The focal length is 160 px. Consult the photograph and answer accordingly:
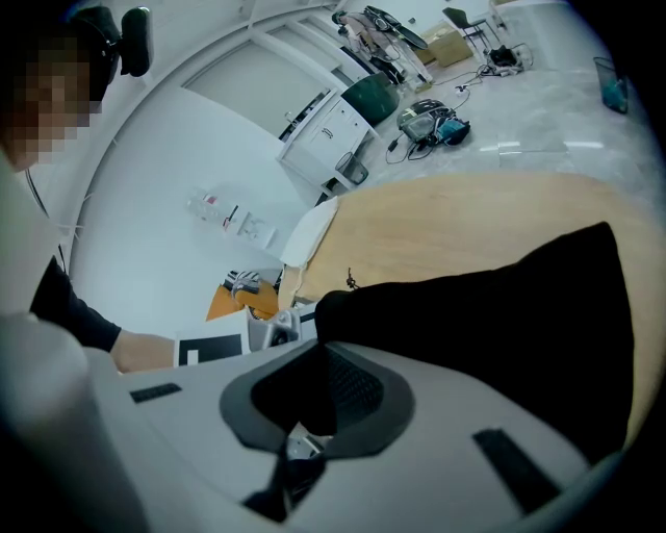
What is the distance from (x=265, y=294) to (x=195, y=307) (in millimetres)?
931

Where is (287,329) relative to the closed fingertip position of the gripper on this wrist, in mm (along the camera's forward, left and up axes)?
(5, 21, 5)

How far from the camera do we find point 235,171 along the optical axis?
1.339m

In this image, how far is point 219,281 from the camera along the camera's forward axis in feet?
4.839

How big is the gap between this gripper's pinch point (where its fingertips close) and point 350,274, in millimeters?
245

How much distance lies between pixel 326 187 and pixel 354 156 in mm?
590

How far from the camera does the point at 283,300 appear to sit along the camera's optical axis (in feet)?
1.824

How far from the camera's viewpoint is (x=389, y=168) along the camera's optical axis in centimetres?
111.4

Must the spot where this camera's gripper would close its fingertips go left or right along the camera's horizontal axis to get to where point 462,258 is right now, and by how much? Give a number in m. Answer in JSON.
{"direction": "right", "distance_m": 0.192}

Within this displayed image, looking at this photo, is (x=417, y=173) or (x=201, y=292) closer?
(x=417, y=173)

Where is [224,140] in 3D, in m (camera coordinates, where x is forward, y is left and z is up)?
(1.199, 1.039, 1.304)

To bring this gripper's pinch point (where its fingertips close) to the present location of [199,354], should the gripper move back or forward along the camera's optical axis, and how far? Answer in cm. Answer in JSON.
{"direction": "back", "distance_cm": 2.3}

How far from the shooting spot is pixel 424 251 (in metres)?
0.224

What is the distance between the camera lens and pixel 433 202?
0.238 m

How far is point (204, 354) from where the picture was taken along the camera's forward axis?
85 mm

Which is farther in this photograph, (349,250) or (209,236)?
(209,236)

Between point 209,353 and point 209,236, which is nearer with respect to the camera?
point 209,353

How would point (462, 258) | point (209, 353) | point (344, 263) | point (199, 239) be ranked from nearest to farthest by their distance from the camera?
point (209, 353), point (462, 258), point (344, 263), point (199, 239)

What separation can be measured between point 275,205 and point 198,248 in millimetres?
918

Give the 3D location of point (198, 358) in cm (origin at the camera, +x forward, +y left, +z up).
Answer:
(8.2, 8.8, -6.4)

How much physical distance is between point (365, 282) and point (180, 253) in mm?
1798

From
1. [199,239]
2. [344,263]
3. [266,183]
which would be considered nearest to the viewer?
[344,263]

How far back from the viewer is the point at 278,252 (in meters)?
1.449

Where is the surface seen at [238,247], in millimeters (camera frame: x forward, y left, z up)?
(1516, 894, 194)

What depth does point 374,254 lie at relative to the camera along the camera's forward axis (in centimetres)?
31.0

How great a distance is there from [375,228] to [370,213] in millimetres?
56

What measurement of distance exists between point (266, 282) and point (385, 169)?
1539 mm
